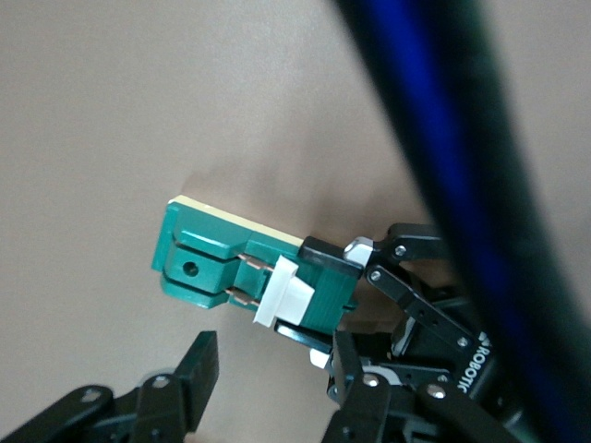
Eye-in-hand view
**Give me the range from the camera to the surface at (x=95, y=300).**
The distance between the camera and the surface at (x=95, y=300) comes out to 25.0 centimeters.

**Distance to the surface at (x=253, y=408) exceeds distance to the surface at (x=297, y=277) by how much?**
The surface at (x=253, y=408) sits deeper in the scene than the surface at (x=297, y=277), by 6.6 centimeters.

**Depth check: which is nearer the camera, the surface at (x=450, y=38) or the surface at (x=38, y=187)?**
Between the surface at (x=450, y=38) and the surface at (x=38, y=187), the one more in the foreground is the surface at (x=450, y=38).

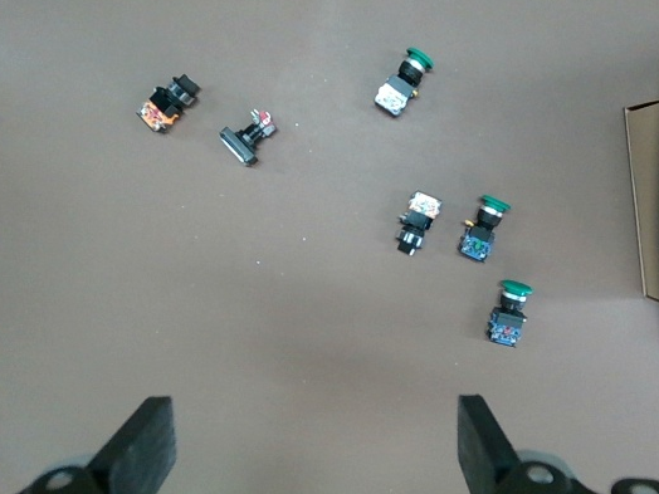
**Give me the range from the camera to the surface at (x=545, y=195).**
The distance between the camera and the surface at (x=545, y=195) comes out to 60.4 centimeters.

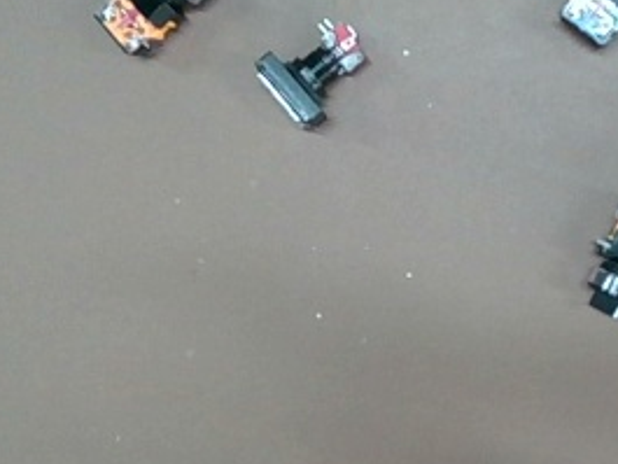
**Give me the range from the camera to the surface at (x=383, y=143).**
The distance between the camera and the surface at (x=383, y=143) comes out to 59.8 centimeters.

